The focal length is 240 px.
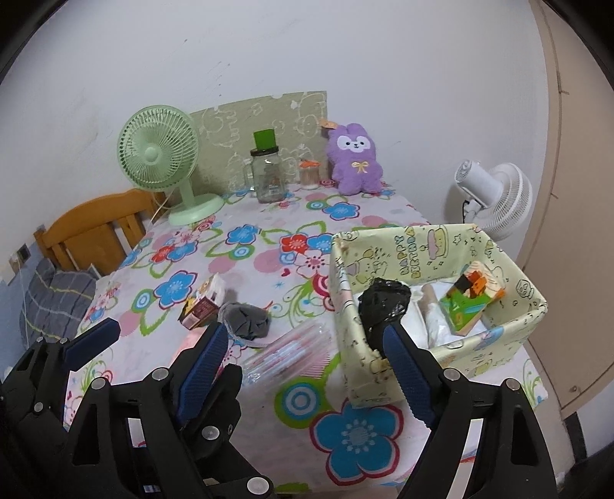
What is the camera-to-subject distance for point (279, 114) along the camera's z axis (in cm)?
58.3

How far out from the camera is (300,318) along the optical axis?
0.291 metres

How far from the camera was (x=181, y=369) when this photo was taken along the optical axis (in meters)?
0.074

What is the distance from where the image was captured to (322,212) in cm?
51.9

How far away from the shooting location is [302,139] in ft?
2.082

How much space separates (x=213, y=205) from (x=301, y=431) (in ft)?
1.913

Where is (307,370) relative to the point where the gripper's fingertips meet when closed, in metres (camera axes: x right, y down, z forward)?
(0.002, 0.077, 0.102)

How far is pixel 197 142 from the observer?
0.440m

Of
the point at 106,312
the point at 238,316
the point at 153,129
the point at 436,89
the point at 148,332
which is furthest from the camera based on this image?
the point at 436,89

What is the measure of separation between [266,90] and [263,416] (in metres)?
0.727

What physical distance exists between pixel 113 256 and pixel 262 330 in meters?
0.924

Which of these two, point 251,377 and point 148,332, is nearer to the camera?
point 251,377

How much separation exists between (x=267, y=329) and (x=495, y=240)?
0.731m

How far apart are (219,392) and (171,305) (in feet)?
0.967

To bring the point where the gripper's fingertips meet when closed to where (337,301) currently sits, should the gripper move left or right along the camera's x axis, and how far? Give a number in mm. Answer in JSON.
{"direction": "right", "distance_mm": 28}

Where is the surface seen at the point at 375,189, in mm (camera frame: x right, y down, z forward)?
(184, -193, 578)

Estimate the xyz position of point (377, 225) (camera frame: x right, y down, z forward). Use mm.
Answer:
(144, -75, 452)

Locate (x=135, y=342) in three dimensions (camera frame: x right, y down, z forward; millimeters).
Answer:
(-250, 117, 269)

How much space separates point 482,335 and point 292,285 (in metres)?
0.259

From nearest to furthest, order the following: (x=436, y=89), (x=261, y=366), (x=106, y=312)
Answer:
1. (x=261, y=366)
2. (x=106, y=312)
3. (x=436, y=89)

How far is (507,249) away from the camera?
3.039 ft

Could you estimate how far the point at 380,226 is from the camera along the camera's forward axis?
0.448 meters

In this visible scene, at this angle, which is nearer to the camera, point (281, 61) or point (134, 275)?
point (134, 275)

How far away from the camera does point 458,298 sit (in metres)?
0.225

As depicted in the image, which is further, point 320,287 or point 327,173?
point 327,173

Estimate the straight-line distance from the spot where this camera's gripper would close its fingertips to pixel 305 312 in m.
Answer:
0.171

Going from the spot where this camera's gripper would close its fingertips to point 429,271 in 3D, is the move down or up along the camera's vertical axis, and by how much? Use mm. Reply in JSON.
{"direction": "up", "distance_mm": 26}
